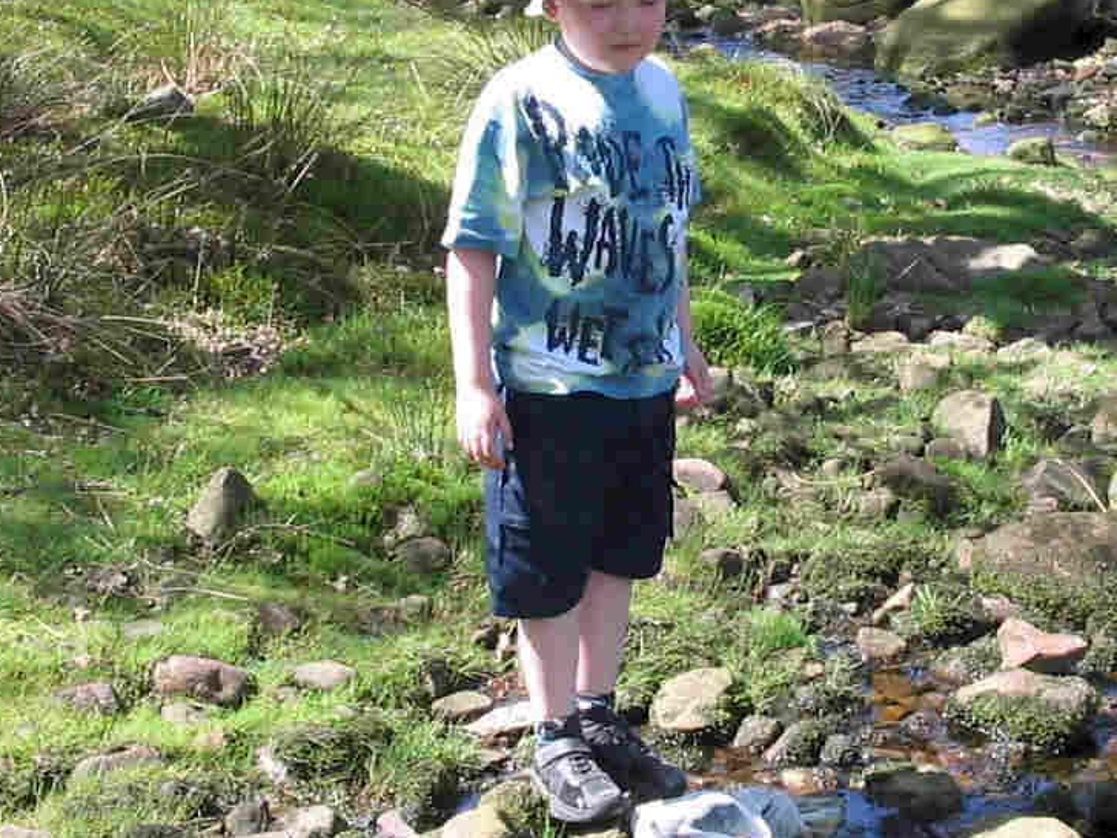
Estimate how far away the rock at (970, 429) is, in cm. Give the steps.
Edge pixels: (929, 424), (1003, 424)
Real size ≈ 26.4 cm
Apparent size = 1003 - 929 = 74 px
Focal length ≈ 1990 px
Distance from the camera = focal length * real size / apparent size = 1990 * 26.4 / 74 = 709.9 cm
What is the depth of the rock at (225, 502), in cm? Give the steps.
Edge pixels: (243, 473), (197, 544)
Real size ≈ 24.0 cm
Apparent size = sqrt((243 - 197)^2 + (544 - 473)^2) = 85 px
Distance from the camera = focal length * real size / apparent size = 1990 * 24.0 / 85 = 561.9 cm
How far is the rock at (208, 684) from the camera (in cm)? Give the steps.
Edge pixels: (151, 671), (252, 688)
Real size ≈ 25.4 cm
Apparent size = sqrt((252 - 151)^2 + (688 - 671)^2) = 102 px
Distance from the camera = focal length * real size / apparent size = 1990 * 25.4 / 102 = 495.5 cm
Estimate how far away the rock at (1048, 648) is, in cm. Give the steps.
Edge pixels: (996, 642), (1087, 650)
Real size ≈ 24.8 cm
Apparent size = sqrt((1087 - 996)^2 + (650 - 642)^2) = 91 px
Distance from the camera = focal length * real size / apparent size = 1990 * 24.8 / 91 = 542.3 cm
